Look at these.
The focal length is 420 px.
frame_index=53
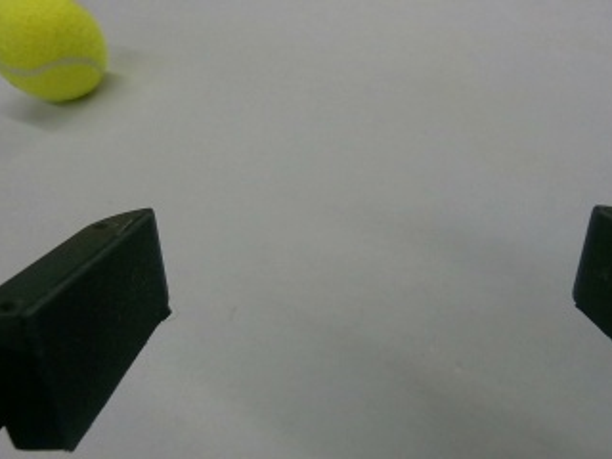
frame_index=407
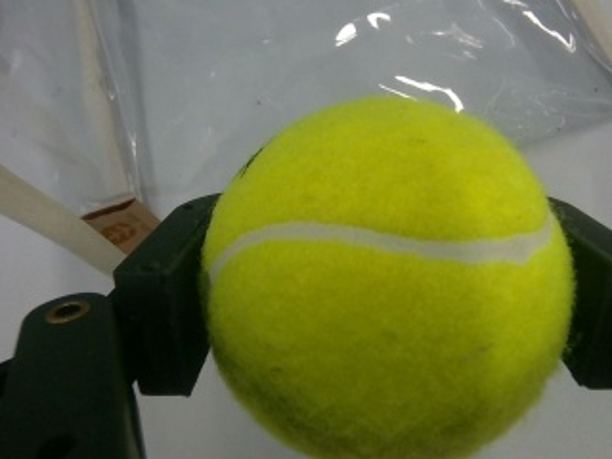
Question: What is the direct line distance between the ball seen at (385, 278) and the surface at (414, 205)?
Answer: I'd say 1.2 centimetres.

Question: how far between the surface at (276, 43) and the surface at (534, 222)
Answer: It comes to 19.7 centimetres.

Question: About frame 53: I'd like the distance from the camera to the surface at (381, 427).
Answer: About 12.9 centimetres from the camera.

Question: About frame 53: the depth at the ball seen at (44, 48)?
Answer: 25.6 centimetres.

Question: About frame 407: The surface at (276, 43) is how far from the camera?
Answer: 22.5 centimetres.

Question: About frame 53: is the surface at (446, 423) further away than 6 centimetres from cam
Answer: yes

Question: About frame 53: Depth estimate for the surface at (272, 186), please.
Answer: Roughly 20.9 centimetres.

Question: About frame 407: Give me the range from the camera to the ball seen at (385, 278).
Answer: Somewhere near 5.9 centimetres.

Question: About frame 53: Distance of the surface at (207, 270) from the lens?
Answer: Roughly 18.3 centimetres.

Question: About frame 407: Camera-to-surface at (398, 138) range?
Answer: Roughly 6.7 centimetres.

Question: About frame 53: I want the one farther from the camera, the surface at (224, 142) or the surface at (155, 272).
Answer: The surface at (224, 142).

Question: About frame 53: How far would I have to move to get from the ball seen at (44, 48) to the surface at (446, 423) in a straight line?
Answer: Estimated: 28.8 centimetres.

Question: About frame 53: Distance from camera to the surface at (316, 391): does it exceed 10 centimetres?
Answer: yes

